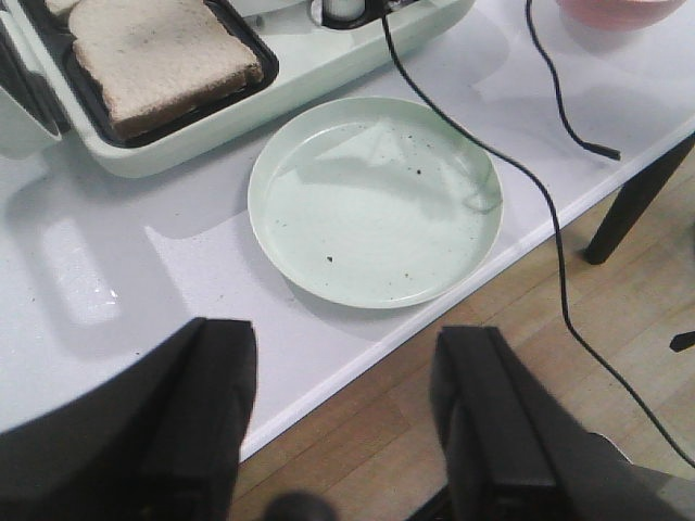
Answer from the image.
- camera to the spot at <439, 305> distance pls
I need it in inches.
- approximately 14.3 inches
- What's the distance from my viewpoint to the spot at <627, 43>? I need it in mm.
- approximately 495 millimeters
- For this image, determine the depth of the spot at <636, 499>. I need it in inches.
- approximately 2.7 inches
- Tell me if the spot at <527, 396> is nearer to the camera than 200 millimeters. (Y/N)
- Y
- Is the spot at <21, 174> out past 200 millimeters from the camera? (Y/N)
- Y
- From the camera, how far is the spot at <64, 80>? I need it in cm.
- approximately 38.0 centimeters
